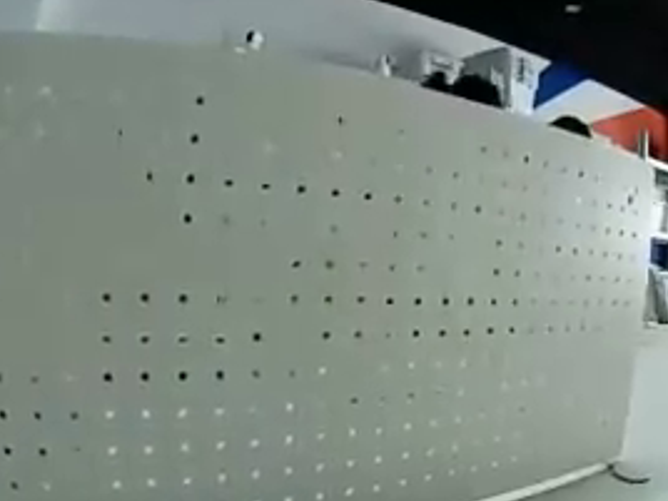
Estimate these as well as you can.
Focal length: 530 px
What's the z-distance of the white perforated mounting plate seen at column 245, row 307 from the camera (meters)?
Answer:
0.352 meters, roughly.
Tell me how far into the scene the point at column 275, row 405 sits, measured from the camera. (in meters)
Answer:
Its depth is about 0.363 meters.
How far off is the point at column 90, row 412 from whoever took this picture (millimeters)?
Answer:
Looks like 311 millimeters.
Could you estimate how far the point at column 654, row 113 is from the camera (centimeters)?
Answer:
The depth is 415.2 centimeters.
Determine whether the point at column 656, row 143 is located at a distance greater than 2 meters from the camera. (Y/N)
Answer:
Y
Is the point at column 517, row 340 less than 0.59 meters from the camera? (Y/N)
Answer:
Y
